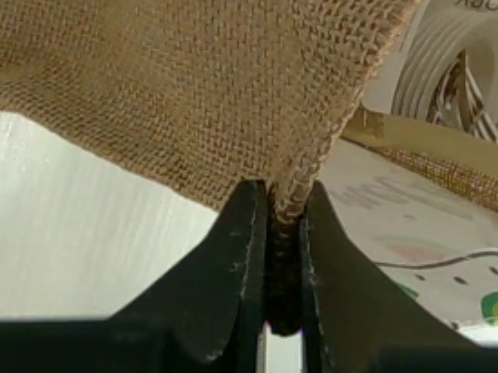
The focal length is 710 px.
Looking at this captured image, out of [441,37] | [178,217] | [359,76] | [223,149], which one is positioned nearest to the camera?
[359,76]

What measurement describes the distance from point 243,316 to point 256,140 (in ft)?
0.198

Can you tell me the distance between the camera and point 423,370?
1.32 inches

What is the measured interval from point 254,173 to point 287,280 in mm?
47

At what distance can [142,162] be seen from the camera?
0.167 meters

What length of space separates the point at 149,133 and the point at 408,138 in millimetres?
143

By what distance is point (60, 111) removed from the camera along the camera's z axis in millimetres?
192

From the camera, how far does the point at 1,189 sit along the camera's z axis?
0.793ft

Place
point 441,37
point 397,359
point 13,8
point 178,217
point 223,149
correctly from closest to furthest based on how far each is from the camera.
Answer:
point 397,359 < point 223,149 < point 13,8 < point 441,37 < point 178,217

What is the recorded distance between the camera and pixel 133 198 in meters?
0.282

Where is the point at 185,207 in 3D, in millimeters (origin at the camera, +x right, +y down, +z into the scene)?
(-26, 8, 301)

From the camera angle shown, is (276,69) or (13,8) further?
(13,8)

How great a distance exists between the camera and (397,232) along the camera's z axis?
0.247 meters

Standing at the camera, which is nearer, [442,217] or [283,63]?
[283,63]

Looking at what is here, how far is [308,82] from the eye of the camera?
12.6 cm

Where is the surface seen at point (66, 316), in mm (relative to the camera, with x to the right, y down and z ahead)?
(-70, 49, 280)

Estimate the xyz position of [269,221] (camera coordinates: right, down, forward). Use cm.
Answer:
(0.3, 0.6, 11.9)

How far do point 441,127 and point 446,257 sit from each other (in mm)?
56

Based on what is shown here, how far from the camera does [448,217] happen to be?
0.852ft

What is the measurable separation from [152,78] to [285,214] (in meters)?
0.056

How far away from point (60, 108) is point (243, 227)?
95 mm

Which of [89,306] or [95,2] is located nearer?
[95,2]

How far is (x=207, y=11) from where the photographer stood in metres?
0.150
